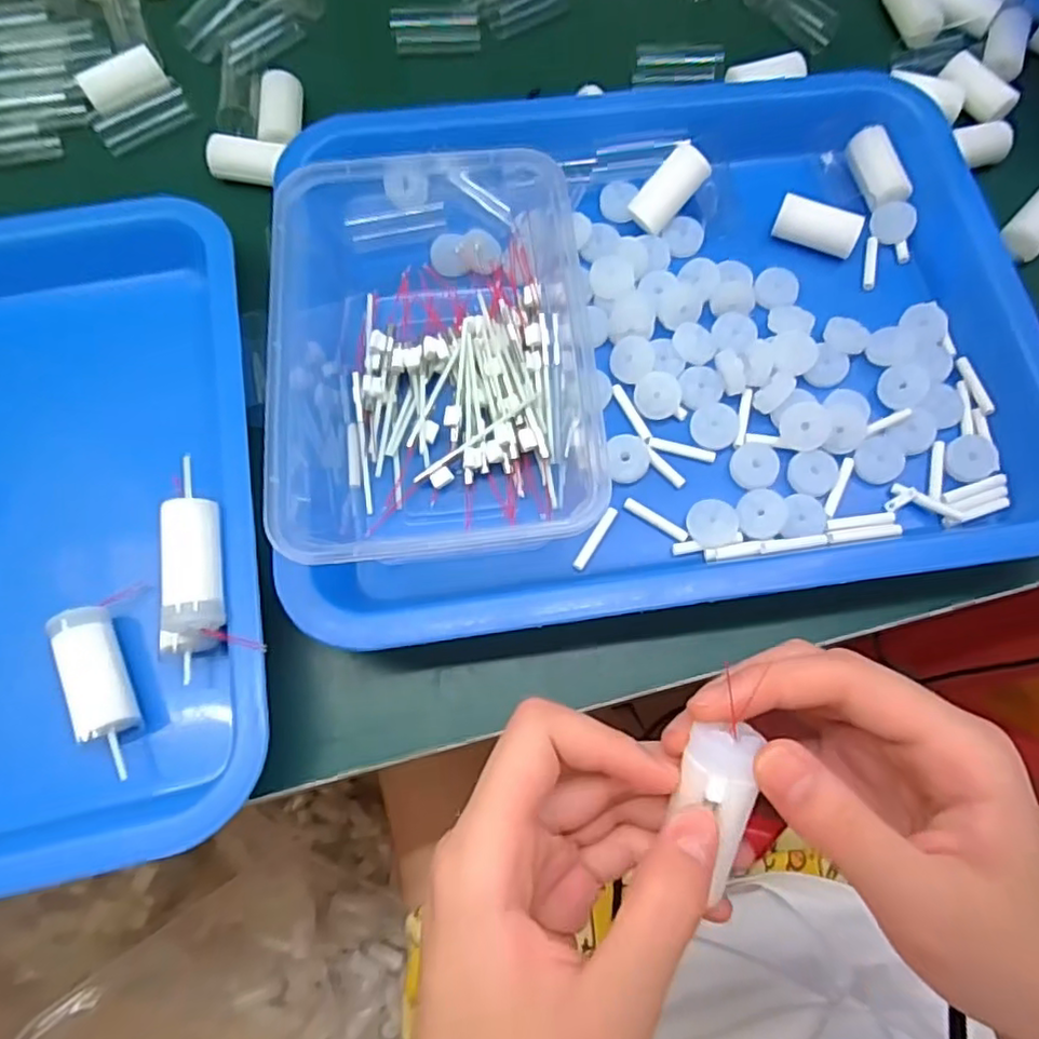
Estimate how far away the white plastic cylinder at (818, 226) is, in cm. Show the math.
Opposite edges: (777, 213), (859, 240)
Real span ≈ 4.2 cm
Span in the image = √((859 − 777)² + (240 − 213)²) = 86 px
Focal length ≈ 680 px
Distance = focal length × real span / span in the image = 680 × 4.2 / 86 = 33.2 cm
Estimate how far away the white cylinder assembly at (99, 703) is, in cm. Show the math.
Opposite edges: (75, 607), (122, 781)
Real span ≈ 6.8 cm
Span in the image = √((122 − 75)² + (781 − 607)²) = 180 px
Distance = focal length × real span / span in the image = 680 × 6.8 / 180 = 25.7 cm
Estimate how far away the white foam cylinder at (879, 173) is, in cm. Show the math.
Opposite edges: (866, 126), (903, 201)
Real span ≈ 4.3 cm
Span in the image = √((903 − 866)² + (201 − 126)²) = 84 px
Distance = focal length × real span / span in the image = 680 × 4.3 / 84 = 34.8 cm
